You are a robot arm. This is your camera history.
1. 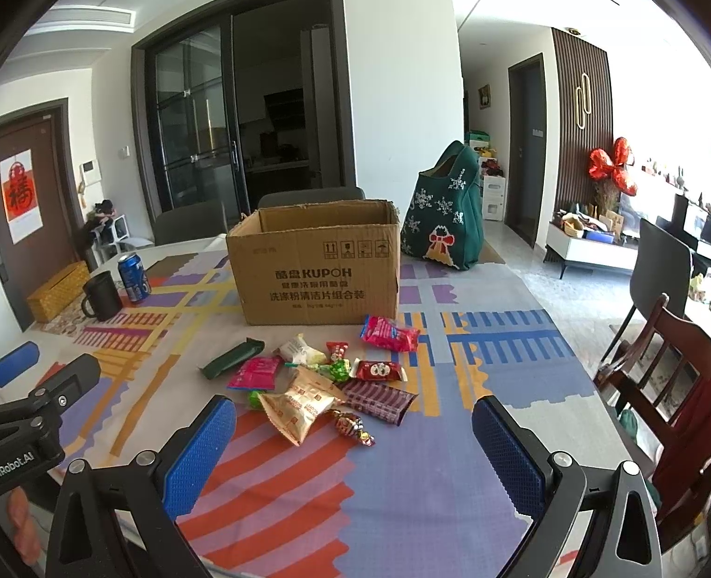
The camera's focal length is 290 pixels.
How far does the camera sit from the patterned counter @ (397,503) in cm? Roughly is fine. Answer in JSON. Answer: {"value_cm": 19}
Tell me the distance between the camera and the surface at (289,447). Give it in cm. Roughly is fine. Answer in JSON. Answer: {"value_cm": 25}
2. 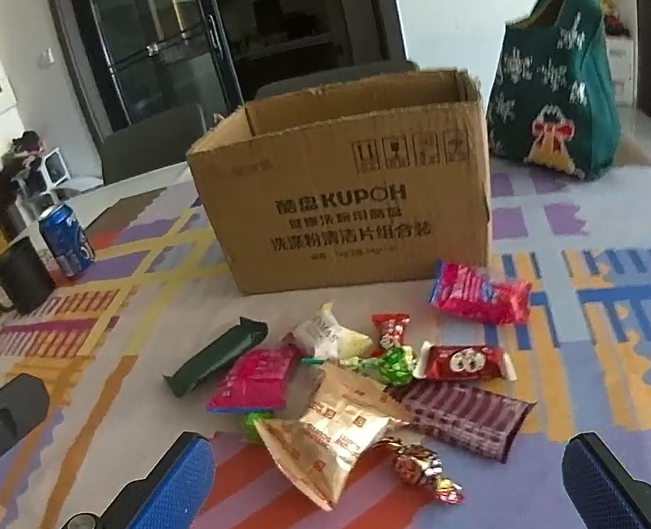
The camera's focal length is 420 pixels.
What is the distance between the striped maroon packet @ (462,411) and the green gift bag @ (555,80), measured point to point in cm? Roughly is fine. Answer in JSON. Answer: {"value_cm": 38}
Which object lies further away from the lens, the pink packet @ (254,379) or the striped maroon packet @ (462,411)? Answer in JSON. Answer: {"value": "pink packet"}
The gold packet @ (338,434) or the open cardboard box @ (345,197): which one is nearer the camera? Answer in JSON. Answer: {"value": "gold packet"}
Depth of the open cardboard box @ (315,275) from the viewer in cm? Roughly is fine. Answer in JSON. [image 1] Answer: {"value_cm": 38}
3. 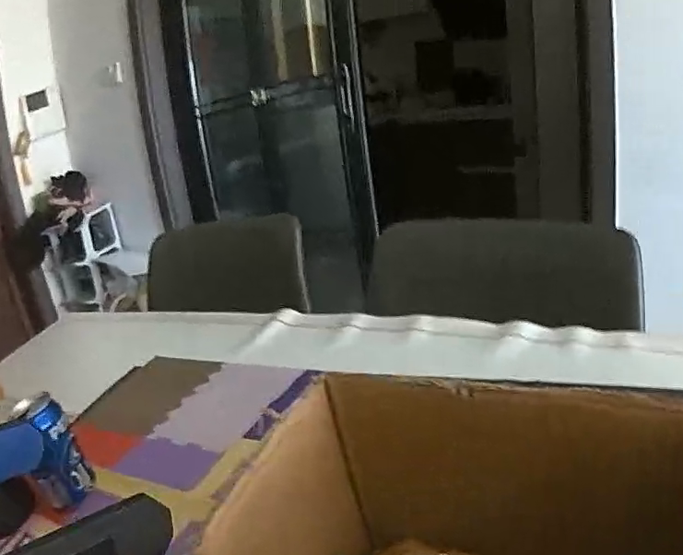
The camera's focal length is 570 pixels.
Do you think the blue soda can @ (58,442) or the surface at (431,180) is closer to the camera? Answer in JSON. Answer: {"value": "blue soda can @ (58,442)"}
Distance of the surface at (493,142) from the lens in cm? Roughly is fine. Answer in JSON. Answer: {"value_cm": 280}
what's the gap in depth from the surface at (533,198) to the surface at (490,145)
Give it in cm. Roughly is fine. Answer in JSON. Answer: {"value_cm": 121}
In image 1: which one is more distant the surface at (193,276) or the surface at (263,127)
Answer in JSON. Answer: {"value": "surface at (263,127)"}
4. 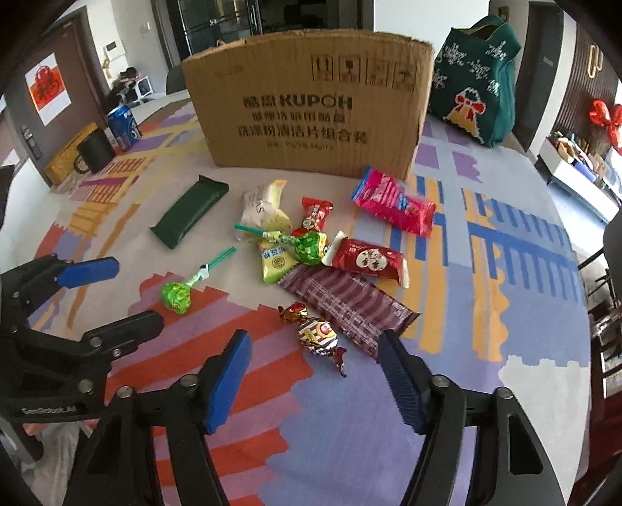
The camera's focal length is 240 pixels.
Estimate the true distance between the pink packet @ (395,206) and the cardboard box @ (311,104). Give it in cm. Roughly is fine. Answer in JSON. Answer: {"value_cm": 11}
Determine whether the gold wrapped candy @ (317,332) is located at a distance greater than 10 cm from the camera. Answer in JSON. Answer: {"value": true}
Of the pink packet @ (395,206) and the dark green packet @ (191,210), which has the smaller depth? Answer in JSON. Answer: {"value": "pink packet"}
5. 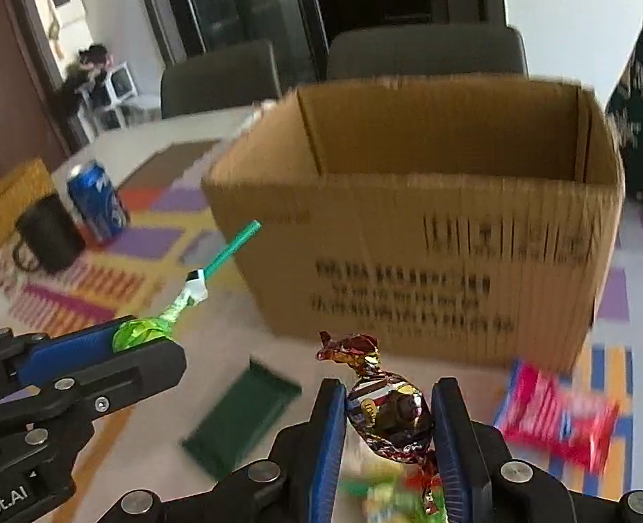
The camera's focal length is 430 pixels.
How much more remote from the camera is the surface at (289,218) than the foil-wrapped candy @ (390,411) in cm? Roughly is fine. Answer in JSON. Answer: {"value_cm": 13}
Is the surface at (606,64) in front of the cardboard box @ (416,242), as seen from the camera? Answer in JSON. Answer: {"value": false}
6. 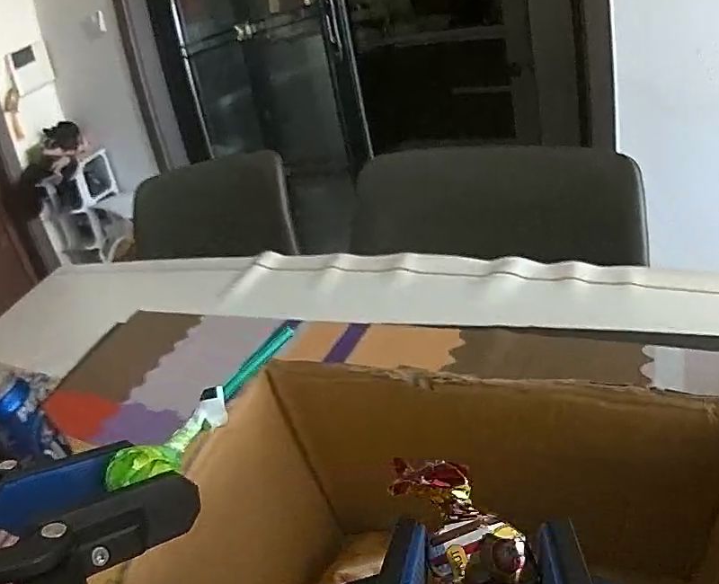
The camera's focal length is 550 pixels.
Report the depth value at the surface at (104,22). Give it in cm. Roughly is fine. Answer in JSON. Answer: {"value_cm": 171}
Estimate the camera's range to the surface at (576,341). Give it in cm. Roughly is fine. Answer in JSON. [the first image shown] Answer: {"value_cm": 134}
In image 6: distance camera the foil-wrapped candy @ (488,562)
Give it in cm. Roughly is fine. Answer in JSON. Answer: {"value_cm": 10}
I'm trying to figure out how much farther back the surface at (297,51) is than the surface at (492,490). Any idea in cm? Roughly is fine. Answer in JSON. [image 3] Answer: {"value_cm": 140}
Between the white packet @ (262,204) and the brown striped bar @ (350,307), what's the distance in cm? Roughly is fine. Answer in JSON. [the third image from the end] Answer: {"value_cm": 11}
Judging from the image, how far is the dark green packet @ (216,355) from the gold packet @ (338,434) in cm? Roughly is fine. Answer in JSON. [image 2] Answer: {"value_cm": 15}
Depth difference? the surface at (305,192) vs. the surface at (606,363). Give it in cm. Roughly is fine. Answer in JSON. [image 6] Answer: {"value_cm": 146}
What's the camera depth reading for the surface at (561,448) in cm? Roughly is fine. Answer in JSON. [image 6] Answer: {"value_cm": 22}
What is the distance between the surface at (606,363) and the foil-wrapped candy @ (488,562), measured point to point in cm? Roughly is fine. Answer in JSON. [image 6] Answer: {"value_cm": 37}
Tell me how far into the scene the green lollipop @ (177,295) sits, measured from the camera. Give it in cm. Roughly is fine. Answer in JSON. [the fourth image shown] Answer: {"value_cm": 16}
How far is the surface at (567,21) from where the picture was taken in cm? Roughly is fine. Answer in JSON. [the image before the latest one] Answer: {"value_cm": 101}
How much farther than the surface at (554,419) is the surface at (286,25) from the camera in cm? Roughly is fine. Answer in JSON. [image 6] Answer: {"value_cm": 135}
